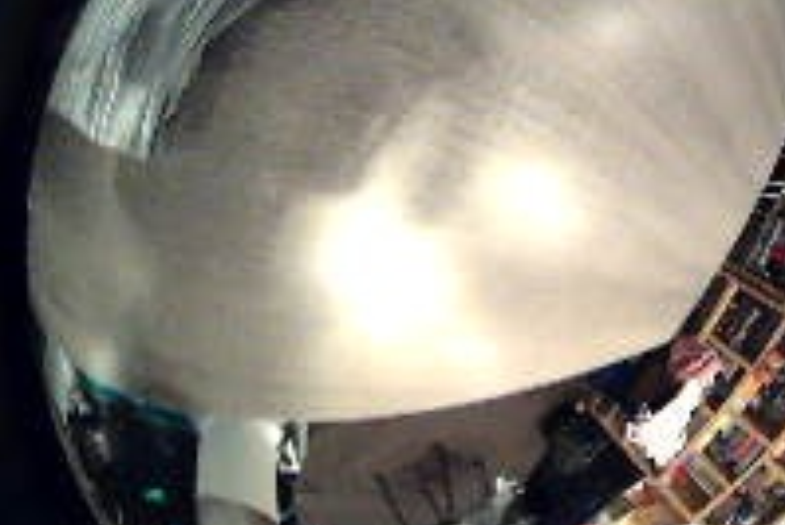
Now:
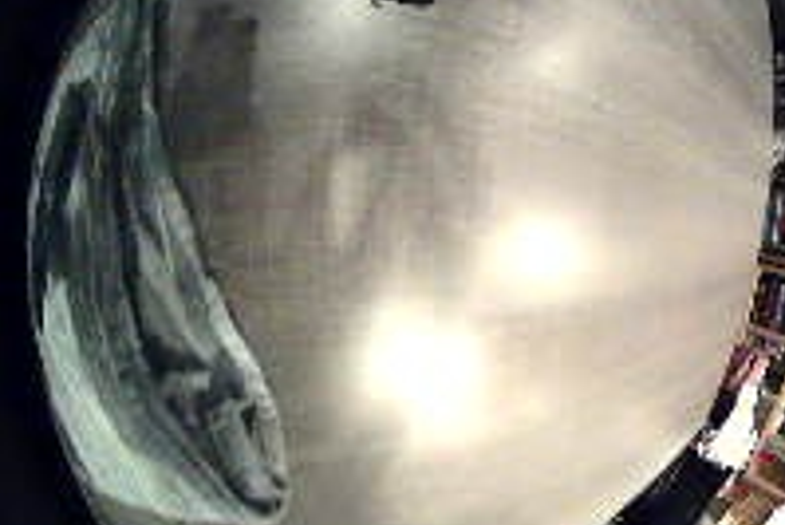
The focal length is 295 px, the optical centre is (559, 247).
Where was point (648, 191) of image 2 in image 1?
out of view
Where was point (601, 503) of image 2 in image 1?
[561, 332]
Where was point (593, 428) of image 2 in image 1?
[604, 171]
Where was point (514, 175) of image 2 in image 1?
out of view
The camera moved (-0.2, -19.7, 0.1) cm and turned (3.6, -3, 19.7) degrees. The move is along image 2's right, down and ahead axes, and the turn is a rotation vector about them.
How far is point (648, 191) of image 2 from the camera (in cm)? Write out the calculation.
In image 1: out of view, so can't triangulate
Estimated depth ≈ 19.6 cm
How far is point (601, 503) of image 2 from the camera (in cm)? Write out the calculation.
In image 1: (561, 332)
Lens distortion: too large to triangulate
Estimated depth ≈ 26.4 cm
